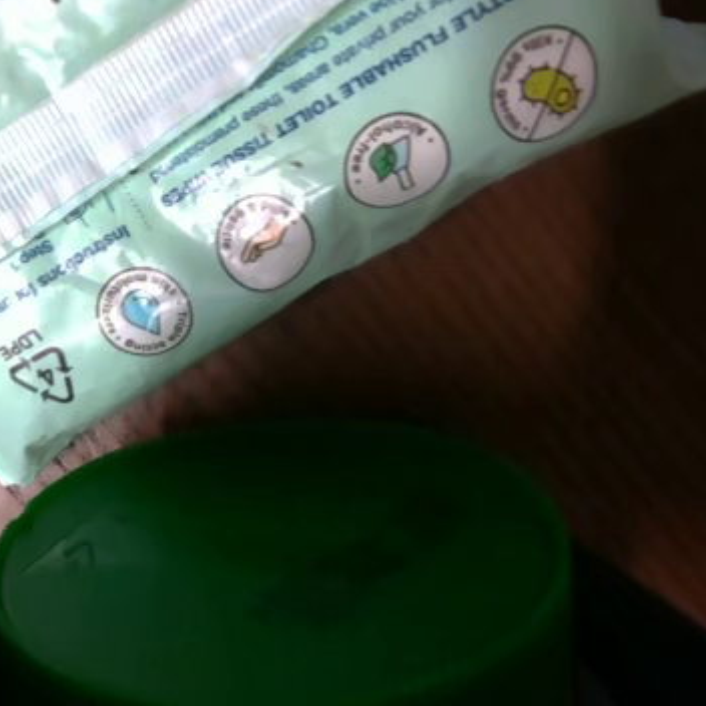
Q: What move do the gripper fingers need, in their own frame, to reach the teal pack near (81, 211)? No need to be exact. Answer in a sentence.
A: The displacement from the fingertips to the teal pack near (81, 211) in the end-effector frame is 2 centimetres left, 5 centimetres up and 1 centimetre forward.
